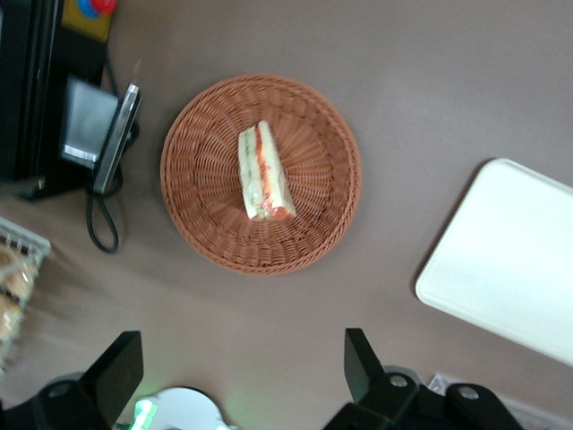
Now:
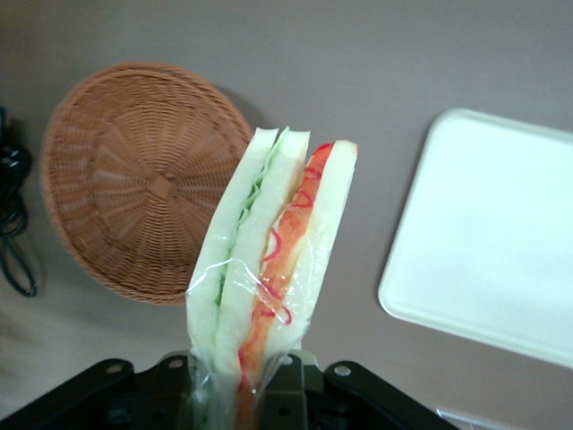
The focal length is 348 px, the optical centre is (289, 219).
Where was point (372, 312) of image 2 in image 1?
[406, 296]
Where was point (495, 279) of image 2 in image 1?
[501, 283]
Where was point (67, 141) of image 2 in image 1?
[191, 127]
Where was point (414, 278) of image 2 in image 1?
[443, 275]
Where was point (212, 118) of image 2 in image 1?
[318, 129]
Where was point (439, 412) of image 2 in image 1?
[439, 376]
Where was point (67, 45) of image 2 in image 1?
[196, 40]
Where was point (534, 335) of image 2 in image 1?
[518, 326]
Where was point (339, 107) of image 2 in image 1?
[417, 138]
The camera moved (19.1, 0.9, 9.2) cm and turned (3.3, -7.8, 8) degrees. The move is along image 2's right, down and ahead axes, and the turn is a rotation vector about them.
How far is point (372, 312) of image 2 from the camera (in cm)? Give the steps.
Match in image 1: (406, 296)
Lens distortion: small
With the camera's turn undone = (406, 296) rotated by (-3.3, 7.8, -8) degrees = (476, 301)
Shift in x = 476 - 372 = 104 px
Pixels from centre = 476 - 289 = 187 px
Depth = (focal length * move right - pixels from centre * move ahead) / shift = (348 * 19.1 - 187 * 9.2) / 104 = (6646.8 - 1720.4) / 104 = 4926.4 / 104 = 47.4 cm
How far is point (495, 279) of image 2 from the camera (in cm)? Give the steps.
Match in image 1: (501, 283)
Lens distortion: small
With the camera's turn undone = (501, 283) rotated by (-3.3, 7.8, -8) degrees = (585, 274)
Shift in x = 585 - 495 = 90 px
Pixels from centre = 585 - 289 = 296 px
Depth = (focal length * move right - pixels from centre * move ahead) / shift = (348 * 19.1 - 296 * 9.2) / 90 = (6646.8 - 2723.2) / 90 = 3923.6 / 90 = 43.6 cm
